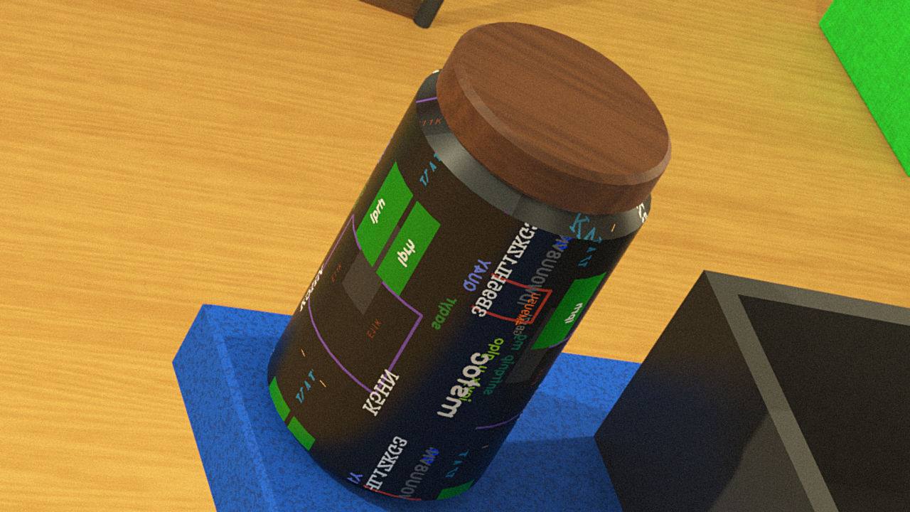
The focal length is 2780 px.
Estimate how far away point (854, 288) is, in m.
2.817
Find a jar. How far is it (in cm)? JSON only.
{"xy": [468, 261], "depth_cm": 76.9}
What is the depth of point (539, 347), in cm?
79.4
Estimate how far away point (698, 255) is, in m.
2.732
